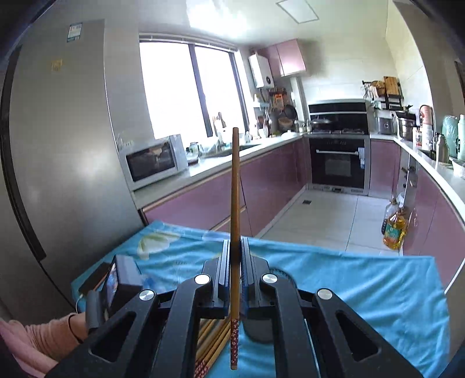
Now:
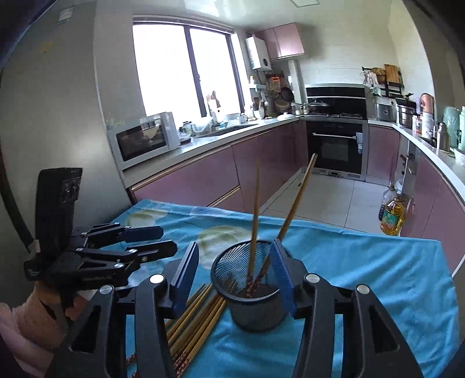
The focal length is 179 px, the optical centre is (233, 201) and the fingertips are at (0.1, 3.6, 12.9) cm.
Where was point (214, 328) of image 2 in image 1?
[228, 340]
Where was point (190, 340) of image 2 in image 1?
[208, 351]
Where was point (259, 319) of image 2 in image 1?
[264, 331]
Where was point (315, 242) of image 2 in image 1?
[316, 264]
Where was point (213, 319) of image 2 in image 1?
[228, 333]
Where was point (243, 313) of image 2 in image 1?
[251, 326]
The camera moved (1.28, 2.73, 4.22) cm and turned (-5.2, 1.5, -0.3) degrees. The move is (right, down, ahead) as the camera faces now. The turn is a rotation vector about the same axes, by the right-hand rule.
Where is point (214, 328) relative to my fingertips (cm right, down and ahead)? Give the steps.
In image 1: (228, 340)
Lens distortion: too large to triangulate
Estimated depth ~ 20.5 cm
Right of the camera ~ -2.7 cm
Down from the camera ~ 18.0 cm
Offset = (right, down, depth) - fingertips = (-2.7, 18.0, 20.5) - (0.1, 3.6, 12.9) = (-2.8, 14.4, 7.6) cm
If I closed now, would that point be between the fingertips? no
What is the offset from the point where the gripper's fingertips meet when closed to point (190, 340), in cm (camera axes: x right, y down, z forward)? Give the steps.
In image 1: (208, 351)
Lens distortion: too large to triangulate
Estimated depth ~ 18.6 cm
Right of the camera ~ -6.0 cm
Down from the camera ~ 19.3 cm
Offset = (right, down, depth) - fingertips = (-6.0, 19.3, 18.6) - (0.1, 3.6, 12.9) = (-6.1, 15.7, 5.7) cm
If I closed now, would that point be between the fingertips? no
